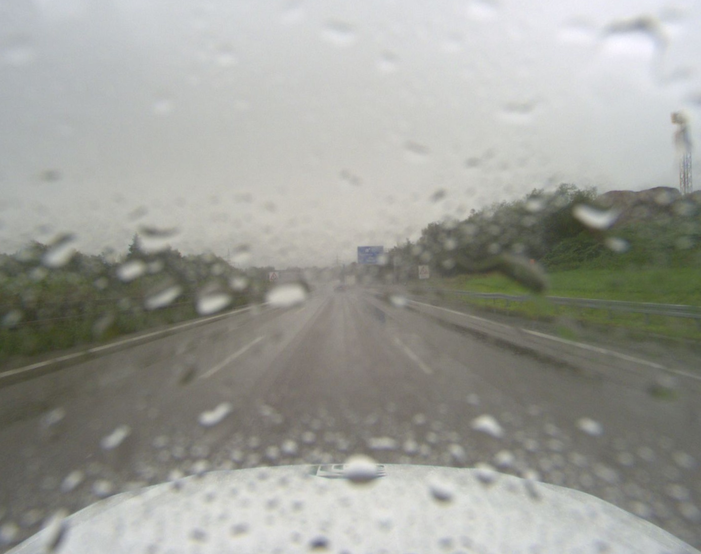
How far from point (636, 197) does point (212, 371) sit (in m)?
74.5

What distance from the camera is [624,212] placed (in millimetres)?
67879

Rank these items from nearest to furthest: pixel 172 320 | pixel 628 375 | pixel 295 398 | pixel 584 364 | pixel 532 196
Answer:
pixel 295 398 → pixel 628 375 → pixel 584 364 → pixel 172 320 → pixel 532 196

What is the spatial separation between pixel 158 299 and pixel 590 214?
183 feet

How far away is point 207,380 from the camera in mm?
7697

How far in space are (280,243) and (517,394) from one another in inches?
2332

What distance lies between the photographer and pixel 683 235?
45.0 m

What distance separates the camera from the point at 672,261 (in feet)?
133

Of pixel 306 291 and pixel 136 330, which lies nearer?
pixel 136 330

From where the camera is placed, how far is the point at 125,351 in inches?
439

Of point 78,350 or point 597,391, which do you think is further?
point 78,350

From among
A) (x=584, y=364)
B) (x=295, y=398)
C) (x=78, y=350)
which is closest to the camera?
(x=295, y=398)

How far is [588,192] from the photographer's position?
61991mm

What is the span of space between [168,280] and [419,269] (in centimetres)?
4116

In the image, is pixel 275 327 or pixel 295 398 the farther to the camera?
pixel 275 327

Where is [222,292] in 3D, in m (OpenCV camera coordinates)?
(-8.07, 0.98, 30.48)

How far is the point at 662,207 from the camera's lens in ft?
221

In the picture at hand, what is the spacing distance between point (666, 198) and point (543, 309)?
57212 millimetres

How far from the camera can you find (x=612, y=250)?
175 feet

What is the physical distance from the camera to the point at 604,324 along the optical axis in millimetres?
15947

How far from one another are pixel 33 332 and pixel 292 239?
53.7m

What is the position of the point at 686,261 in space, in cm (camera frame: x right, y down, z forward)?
(2622, -120, 3917)

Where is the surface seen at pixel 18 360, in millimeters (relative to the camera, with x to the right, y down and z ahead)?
(-7082, 1748, 10231)
